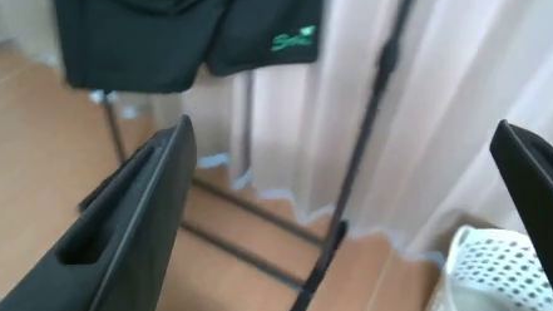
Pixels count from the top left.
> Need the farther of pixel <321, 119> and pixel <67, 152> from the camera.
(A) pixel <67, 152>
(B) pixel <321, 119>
A
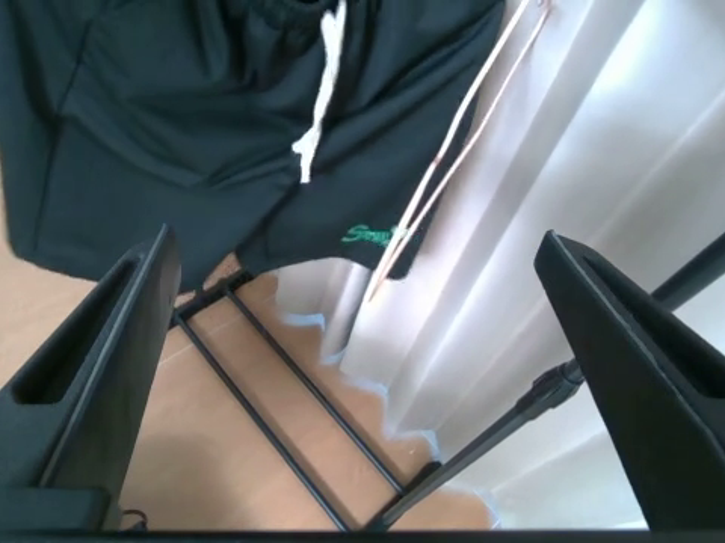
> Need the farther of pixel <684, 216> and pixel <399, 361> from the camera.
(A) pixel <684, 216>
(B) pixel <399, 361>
B
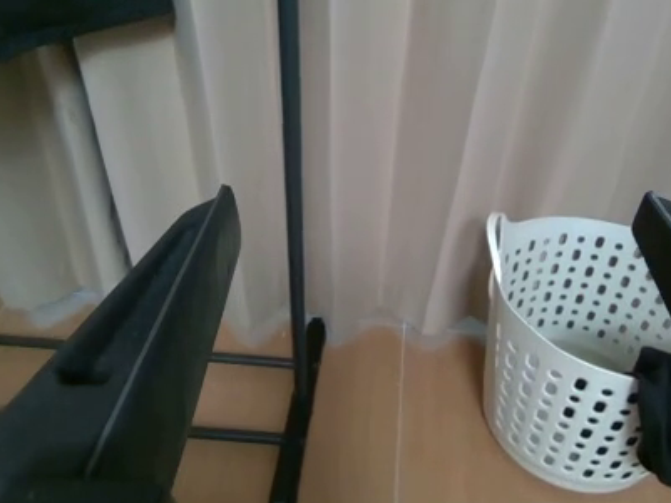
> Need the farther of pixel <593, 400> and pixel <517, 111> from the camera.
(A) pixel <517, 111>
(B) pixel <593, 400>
A
